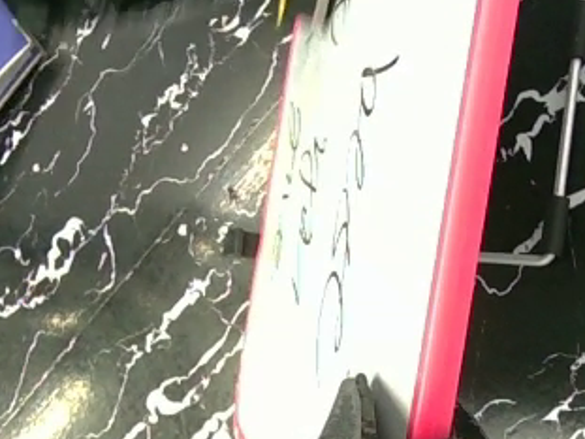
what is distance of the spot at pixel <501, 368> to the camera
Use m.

approximately 0.328 m

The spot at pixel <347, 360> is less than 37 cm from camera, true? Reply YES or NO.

YES

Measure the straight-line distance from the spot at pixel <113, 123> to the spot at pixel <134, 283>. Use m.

approximately 0.104 m

